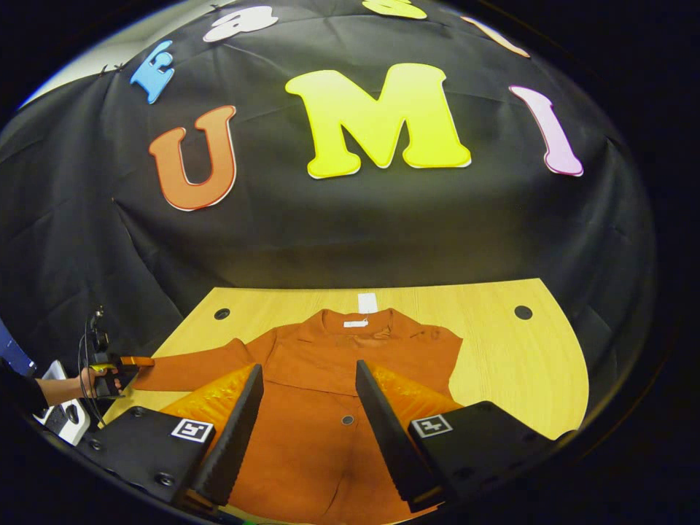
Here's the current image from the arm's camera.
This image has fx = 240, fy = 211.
Question: Can you see whether the black cloth wall at (349, 219) or the orange garment at (320, 408) is farther from the camera?
Answer: the black cloth wall

Question: Can you see whether the small white tag at (367, 302) or the spot at (371, 442) is farther from the camera?
Answer: the small white tag at (367, 302)

Question: Can you see whether the spot at (298, 270) or the spot at (248, 133) is farther from the camera?
Answer: the spot at (298, 270)

Question: Can you see whether the spot at (421, 114) or the spot at (440, 213) is farther from the camera?
Answer: the spot at (440, 213)

